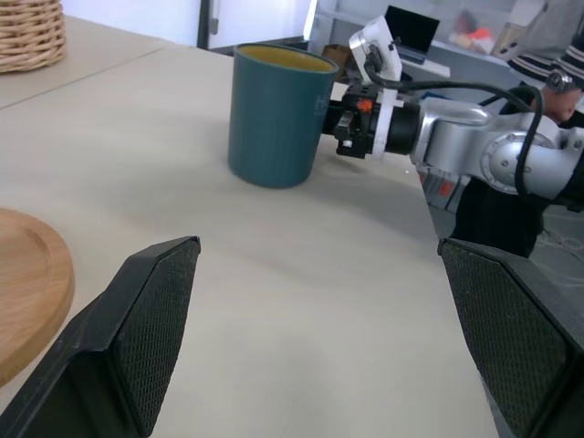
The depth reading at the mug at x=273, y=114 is 28 centimetres.
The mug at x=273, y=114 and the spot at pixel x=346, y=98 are 9 centimetres apart.
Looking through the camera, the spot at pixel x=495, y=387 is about 7 centimetres away.
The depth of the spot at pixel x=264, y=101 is 27 centimetres.
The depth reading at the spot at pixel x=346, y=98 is 33 centimetres.
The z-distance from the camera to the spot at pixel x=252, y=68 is 27 centimetres.
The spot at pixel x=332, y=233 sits 28 centimetres from the camera.
